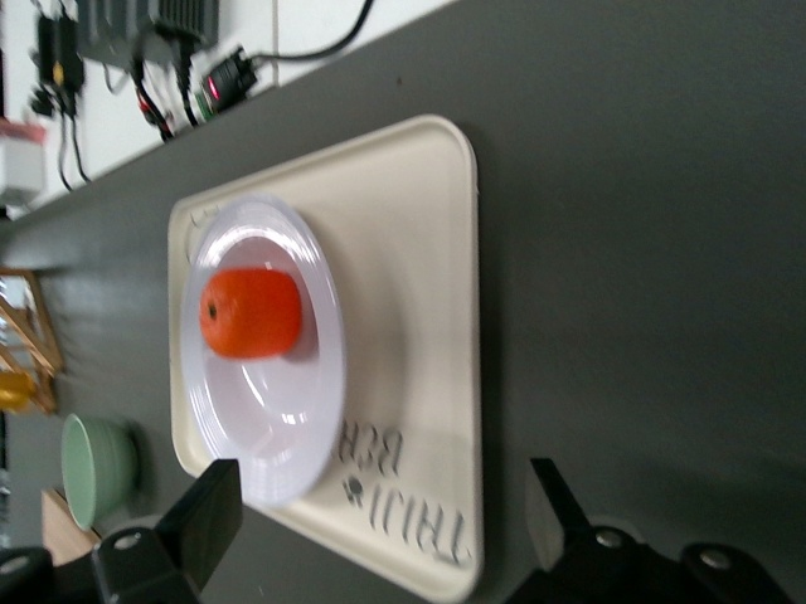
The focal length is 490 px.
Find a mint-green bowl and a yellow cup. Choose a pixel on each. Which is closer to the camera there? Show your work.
Mint-green bowl: pixel (98, 456), depth ~ 56.4 cm
Yellow cup: pixel (18, 386), depth ~ 85.4 cm
Comparison: 56.4 < 85.4
Closer: mint-green bowl
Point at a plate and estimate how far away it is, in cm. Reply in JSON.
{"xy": [265, 412], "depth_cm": 40.0}
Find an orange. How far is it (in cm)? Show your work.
Pixel: (249, 307)
Opposite edges: (199, 313), (300, 313)
Span in pixels = 300 - 199 = 101 px
Physical span ~ 6.9 cm
Distance from the camera = focal length * physical span / span in pixels = 490 * 6.9 / 101 = 33.5 cm
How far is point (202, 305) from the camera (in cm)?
34.3
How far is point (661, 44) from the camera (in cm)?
20.0
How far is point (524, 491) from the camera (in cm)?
24.4
